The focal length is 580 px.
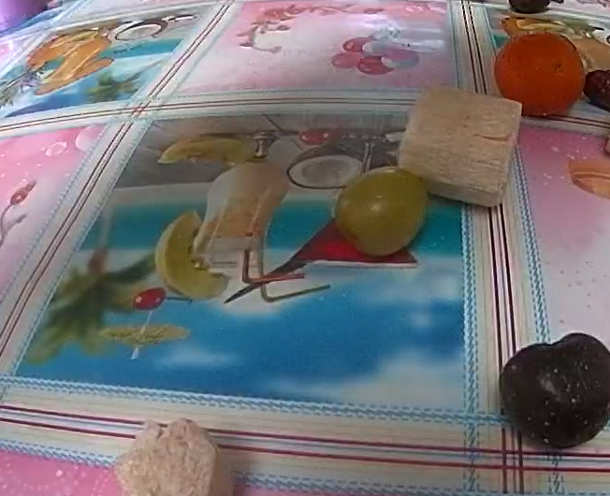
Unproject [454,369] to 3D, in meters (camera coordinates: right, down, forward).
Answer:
(0.036, 0.029, 0.133)

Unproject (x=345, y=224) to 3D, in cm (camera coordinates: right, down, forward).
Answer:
(1.1, -0.7, 15.7)

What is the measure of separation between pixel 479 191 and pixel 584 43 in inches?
7.30

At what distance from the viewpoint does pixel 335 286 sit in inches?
6.19

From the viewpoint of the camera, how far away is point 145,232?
0.184 metres

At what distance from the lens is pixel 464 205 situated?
17.7 centimetres

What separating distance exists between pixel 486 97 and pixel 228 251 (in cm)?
8.7

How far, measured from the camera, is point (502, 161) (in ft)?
0.494

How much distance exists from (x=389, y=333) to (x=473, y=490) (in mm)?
47

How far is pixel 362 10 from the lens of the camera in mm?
314

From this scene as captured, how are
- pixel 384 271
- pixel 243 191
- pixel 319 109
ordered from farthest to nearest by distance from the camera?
pixel 319 109 → pixel 243 191 → pixel 384 271

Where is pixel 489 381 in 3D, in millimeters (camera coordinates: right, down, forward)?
(44, 31, 130)

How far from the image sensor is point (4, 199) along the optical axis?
211 millimetres

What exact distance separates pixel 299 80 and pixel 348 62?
2.7 cm

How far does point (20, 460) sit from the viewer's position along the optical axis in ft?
0.414

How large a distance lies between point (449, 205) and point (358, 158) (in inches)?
1.52

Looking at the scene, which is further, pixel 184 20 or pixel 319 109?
pixel 184 20

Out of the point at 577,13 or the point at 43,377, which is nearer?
the point at 43,377

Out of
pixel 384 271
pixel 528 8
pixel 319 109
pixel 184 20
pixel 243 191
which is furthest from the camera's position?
pixel 184 20

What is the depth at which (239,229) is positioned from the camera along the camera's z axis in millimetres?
179

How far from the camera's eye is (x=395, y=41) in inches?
10.86

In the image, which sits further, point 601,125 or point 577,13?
point 577,13

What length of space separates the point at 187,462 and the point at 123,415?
1.49 inches
